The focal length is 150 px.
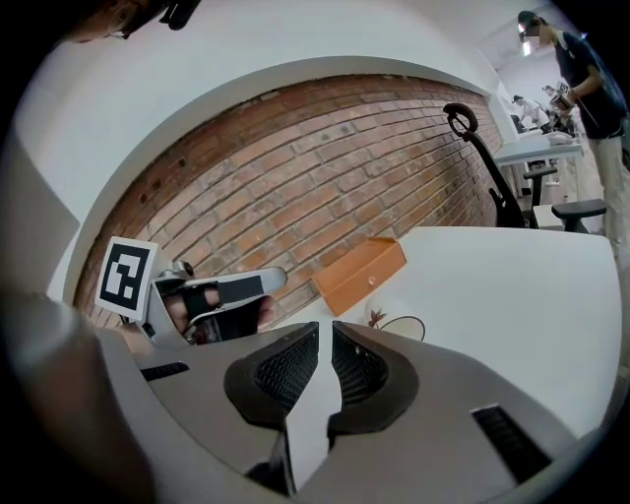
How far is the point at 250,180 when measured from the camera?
15.60 inches

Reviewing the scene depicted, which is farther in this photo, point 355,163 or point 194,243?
point 355,163

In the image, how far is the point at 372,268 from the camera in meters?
0.36

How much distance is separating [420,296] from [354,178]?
40.6 cm

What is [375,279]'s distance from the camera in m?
0.35

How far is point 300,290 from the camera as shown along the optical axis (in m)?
0.47

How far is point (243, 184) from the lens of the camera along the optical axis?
1.289 feet

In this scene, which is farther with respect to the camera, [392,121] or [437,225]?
[437,225]

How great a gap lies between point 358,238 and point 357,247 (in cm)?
3.2

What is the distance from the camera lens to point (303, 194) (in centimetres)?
43.8

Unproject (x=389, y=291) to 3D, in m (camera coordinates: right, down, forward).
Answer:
(0.161, 0.098, 0.330)

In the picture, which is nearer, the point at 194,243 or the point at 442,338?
the point at 442,338

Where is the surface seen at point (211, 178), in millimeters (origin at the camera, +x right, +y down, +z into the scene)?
(-337, -220, 366)

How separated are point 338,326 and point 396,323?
0.402 ft

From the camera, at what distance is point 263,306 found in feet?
0.52

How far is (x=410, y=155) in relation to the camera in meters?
0.51

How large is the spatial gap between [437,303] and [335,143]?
0.54 meters
